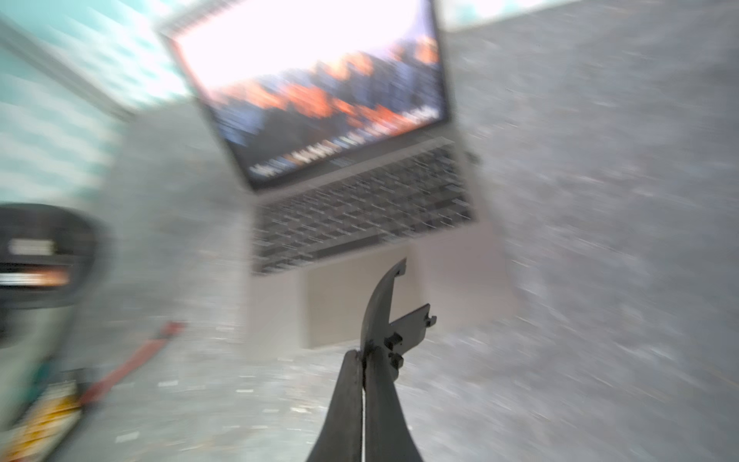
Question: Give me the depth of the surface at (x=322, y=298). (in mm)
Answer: 316 mm from the camera.

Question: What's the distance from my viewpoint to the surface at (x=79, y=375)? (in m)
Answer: It's roughly 0.391 m from the lens.

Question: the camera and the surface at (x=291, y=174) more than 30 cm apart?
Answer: yes

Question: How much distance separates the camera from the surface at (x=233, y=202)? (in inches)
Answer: It's roughly 17.0 in from the lens.

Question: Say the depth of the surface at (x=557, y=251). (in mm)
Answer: The surface at (x=557, y=251) sits about 255 mm away.

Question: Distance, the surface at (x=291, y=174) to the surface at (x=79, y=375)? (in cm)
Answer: Close to 43.0 cm.

